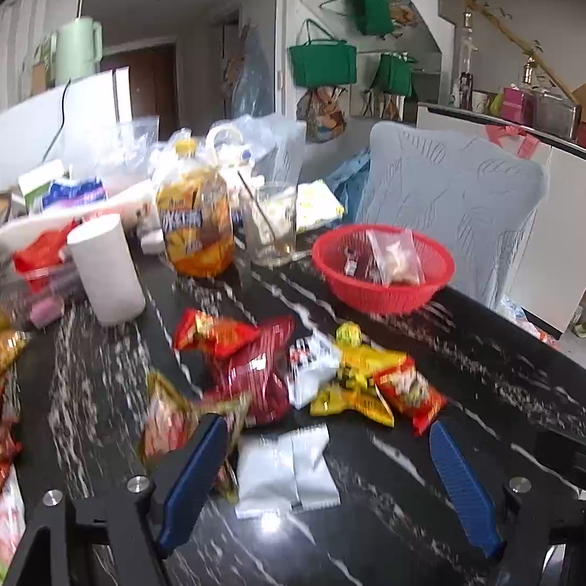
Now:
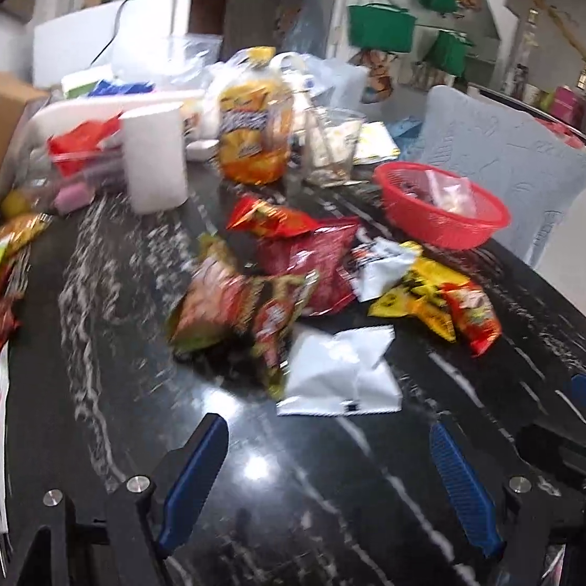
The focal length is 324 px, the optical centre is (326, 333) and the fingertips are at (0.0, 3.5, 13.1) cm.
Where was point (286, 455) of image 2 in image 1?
[246, 551]
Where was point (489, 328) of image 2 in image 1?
[427, 406]
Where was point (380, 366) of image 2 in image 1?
[320, 464]
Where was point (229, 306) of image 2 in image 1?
[176, 441]
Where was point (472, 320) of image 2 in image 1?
[409, 402]
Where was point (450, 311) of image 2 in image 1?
[385, 398]
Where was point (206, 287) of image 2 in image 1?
[157, 424]
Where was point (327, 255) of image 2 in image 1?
[259, 369]
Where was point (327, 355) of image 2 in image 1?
[267, 466]
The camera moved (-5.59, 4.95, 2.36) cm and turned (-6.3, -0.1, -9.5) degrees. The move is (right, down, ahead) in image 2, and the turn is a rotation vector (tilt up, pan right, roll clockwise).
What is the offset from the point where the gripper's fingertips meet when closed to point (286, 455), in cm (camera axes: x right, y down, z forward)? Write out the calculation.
Same point in image 1: (246, 551)
Lens distortion: too large to triangulate
Depth ≈ 17.7 cm
Right of the camera ≈ -2.3 cm
Down from the camera ≈ 7.1 cm
Offset = (right, down, depth) − fingertips = (-2.3, 7.1, 17.7) − (0.0, 3.5, 13.1) = (-2.3, 3.6, 4.6) cm
Is that point where the fingertips would close? no
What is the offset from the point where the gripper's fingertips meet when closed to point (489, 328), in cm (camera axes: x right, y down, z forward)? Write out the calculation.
Same point in image 1: (427, 406)
Lens distortion: too large to triangulate
Depth ≈ 23.7 cm
Right of the camera ≈ 13.1 cm
Down from the camera ≈ -0.4 cm
Offset = (right, down, depth) − fingertips = (13.1, -0.4, 23.7) − (0.0, 3.5, 13.1) = (13.1, -3.9, 10.6) cm
Is that point where the fingertips would close? no
